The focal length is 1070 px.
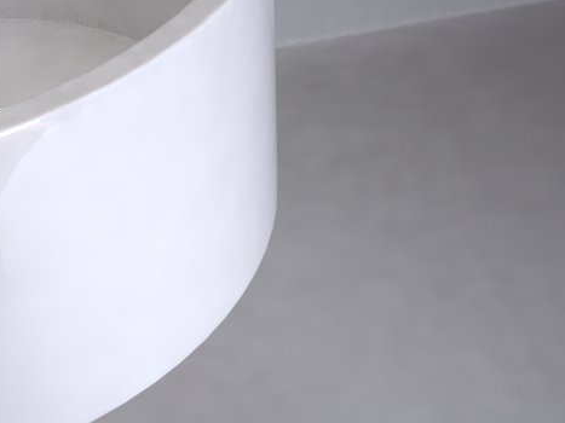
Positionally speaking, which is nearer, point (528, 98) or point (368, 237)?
point (368, 237)

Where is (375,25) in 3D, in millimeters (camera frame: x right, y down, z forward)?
(181, -365, 2144)

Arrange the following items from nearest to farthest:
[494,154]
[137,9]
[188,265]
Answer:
[188,265]
[137,9]
[494,154]

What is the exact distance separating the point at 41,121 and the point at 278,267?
123cm

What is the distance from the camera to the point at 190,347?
512mm

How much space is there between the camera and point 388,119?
6.25 ft

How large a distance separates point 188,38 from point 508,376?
1106 mm

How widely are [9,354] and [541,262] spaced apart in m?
1.28

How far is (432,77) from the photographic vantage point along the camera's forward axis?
6.58 feet

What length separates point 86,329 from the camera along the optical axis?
17.7 inches

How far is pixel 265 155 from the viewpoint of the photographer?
54 cm

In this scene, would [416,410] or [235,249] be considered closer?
[235,249]

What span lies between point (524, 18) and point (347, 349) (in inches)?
38.4

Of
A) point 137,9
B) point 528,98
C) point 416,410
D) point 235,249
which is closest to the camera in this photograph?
point 235,249

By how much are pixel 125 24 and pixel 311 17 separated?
4.58ft

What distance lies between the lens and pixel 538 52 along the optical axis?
81.4 inches

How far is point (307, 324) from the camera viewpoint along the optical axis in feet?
4.96

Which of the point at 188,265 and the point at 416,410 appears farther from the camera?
the point at 416,410

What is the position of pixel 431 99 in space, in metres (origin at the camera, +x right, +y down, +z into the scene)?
(0.26, -0.20, 1.95)

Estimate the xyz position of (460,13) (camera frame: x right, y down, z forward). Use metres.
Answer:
(0.35, -0.39, 2.18)

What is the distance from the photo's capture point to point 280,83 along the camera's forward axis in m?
2.00

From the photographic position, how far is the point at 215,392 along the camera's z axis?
4.65ft

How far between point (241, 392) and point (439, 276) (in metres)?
0.36
